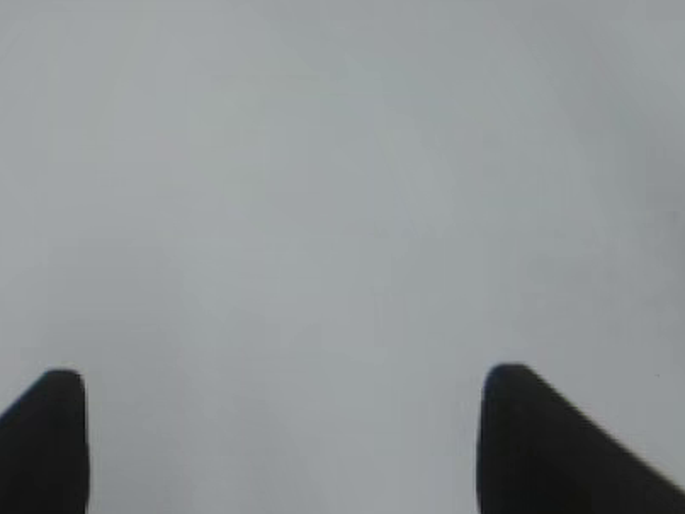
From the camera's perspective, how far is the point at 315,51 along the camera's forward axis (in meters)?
0.571

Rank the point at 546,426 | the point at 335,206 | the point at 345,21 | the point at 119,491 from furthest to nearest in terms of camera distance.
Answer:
the point at 345,21, the point at 335,206, the point at 119,491, the point at 546,426

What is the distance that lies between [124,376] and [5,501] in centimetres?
32.4

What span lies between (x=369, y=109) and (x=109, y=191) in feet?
0.570

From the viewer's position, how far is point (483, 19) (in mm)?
603

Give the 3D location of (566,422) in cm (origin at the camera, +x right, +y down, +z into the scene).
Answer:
(2.6, 1.9, 10.4)

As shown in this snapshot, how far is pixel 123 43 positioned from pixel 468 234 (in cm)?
27.8

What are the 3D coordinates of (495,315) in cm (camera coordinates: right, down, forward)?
(7.7, 2.9, 44.0)

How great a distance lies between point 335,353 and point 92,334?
0.400 ft

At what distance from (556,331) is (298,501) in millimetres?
157

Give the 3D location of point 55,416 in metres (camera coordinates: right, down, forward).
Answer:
(-0.035, 0.020, 0.102)

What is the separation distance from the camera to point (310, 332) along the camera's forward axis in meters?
0.425

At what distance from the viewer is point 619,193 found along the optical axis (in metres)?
0.500

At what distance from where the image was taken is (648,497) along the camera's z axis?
89mm

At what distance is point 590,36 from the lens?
1.951 ft

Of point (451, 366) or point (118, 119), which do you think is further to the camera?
point (118, 119)

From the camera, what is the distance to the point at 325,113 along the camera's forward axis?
0.531 meters

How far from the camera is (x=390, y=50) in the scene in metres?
0.576

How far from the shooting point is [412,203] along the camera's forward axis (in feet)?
1.592

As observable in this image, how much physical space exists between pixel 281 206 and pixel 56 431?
14.86 inches

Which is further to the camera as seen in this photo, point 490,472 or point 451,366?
point 451,366

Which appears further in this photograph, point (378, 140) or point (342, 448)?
point (378, 140)

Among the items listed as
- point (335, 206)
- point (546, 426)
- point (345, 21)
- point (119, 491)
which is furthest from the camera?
point (345, 21)
